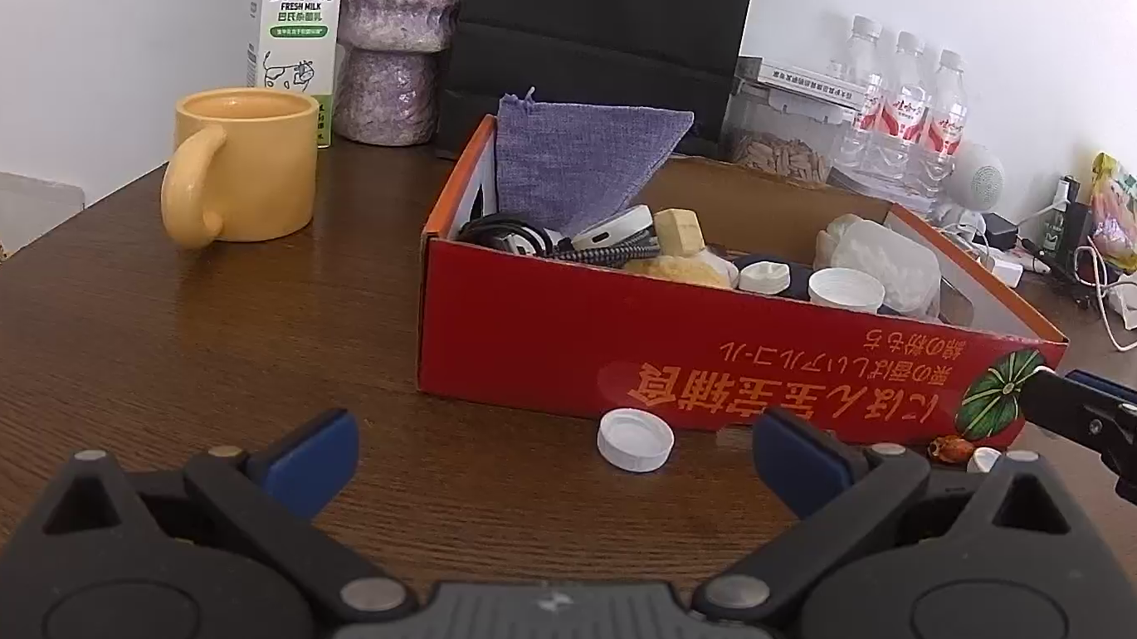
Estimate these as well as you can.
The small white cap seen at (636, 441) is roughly 3.0 cm across.
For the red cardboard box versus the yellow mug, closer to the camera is the red cardboard box.
